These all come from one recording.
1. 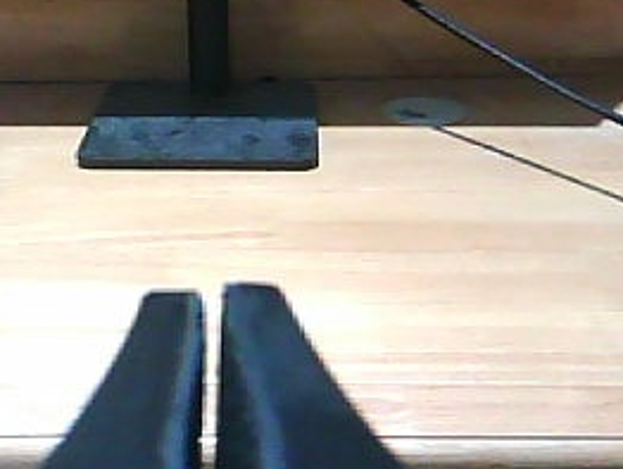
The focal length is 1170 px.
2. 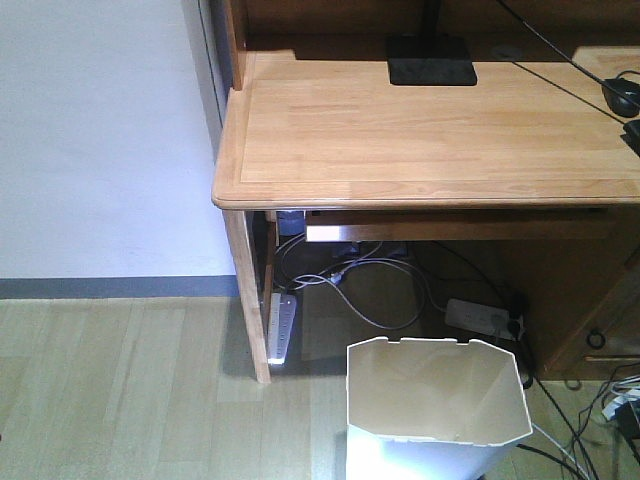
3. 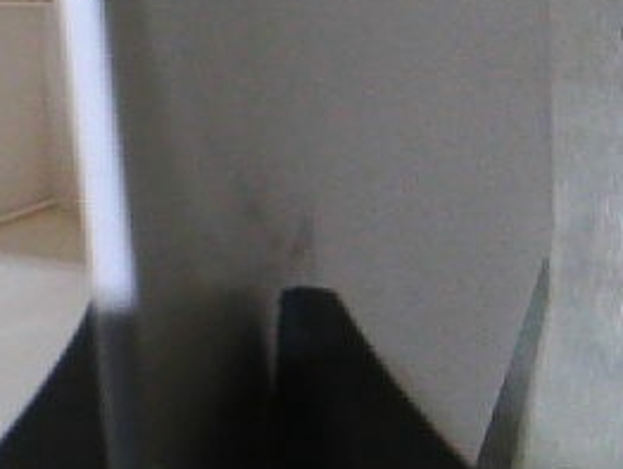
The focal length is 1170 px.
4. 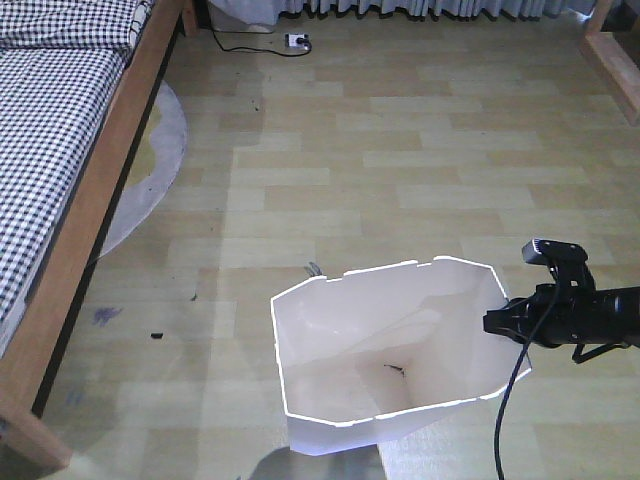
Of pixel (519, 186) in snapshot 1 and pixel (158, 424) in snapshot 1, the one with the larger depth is pixel (519, 186) in snapshot 1.
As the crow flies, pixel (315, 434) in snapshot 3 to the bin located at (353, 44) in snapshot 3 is 57 mm.
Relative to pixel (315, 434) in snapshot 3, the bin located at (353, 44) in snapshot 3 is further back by 43 mm.
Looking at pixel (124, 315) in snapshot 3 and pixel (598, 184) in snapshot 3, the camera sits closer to pixel (124, 315) in snapshot 3.
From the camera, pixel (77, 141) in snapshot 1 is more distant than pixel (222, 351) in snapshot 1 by 757 mm.
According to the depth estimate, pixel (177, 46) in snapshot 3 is 93 mm from the camera.
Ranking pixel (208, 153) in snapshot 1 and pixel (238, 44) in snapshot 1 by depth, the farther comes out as pixel (238, 44) in snapshot 1.
